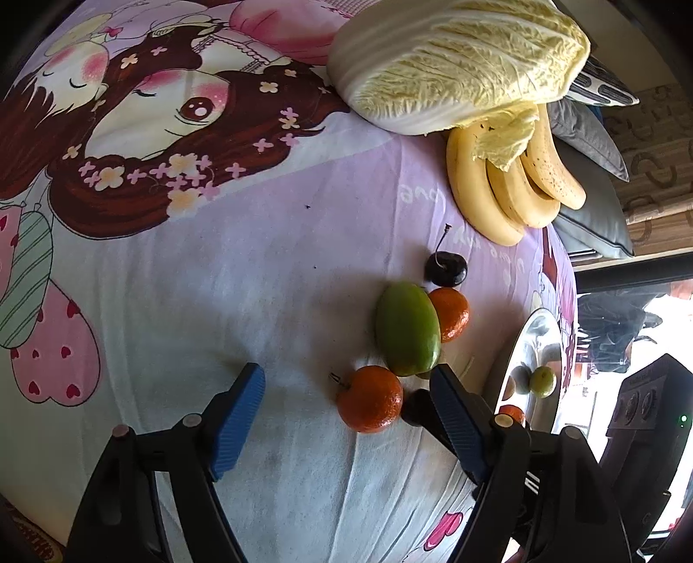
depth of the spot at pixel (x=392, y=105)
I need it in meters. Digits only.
0.137
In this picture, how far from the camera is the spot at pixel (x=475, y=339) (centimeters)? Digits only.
20.8
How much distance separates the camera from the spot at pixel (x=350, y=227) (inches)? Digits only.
6.0
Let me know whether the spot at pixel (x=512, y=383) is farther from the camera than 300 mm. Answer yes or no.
no
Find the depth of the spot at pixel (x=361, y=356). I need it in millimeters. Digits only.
149
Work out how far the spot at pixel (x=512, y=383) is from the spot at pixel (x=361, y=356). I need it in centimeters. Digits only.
16.8
